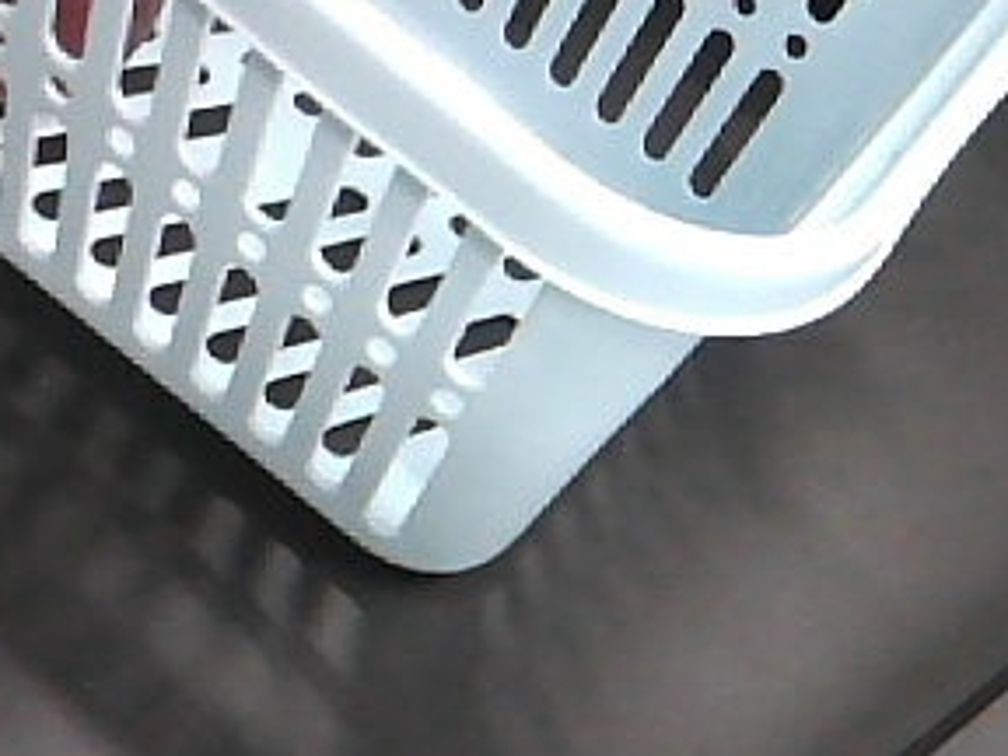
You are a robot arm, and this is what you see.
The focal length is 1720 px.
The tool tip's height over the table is 21.6 cm.
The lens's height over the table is 32.5 cm.
